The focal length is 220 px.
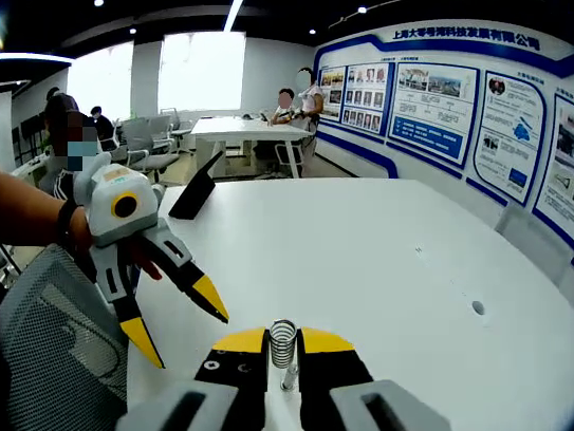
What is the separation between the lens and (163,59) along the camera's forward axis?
10.042ft

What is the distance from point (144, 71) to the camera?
3052mm

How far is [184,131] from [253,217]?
392.6 centimetres

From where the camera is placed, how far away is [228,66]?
3580 millimetres

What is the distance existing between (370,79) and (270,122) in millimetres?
1661

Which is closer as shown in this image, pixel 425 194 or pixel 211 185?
pixel 211 185

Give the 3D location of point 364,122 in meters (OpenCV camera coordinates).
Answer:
(1.168, -1.425, 3.026)

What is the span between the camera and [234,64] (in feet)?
11.837

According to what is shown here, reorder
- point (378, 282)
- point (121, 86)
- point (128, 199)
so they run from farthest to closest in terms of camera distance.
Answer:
point (121, 86) > point (378, 282) > point (128, 199)

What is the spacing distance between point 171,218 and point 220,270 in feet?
0.775

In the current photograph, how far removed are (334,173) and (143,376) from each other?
370.5cm

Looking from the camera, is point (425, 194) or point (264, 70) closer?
point (425, 194)

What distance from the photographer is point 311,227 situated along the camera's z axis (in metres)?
0.516

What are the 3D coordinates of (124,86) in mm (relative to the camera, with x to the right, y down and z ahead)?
(-3234, -2643, 2991)

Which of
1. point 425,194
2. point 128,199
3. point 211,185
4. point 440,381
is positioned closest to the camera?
point 128,199

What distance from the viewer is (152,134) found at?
2780 mm

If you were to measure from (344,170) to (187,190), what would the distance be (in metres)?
3.616

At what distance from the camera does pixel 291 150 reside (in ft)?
7.153

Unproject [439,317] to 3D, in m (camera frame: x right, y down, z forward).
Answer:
(0.265, 0.174, 0.289)

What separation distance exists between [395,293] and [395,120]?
2753 mm

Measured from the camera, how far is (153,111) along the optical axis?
354.6 centimetres

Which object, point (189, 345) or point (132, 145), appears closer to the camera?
point (189, 345)

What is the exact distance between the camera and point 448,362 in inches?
8.20
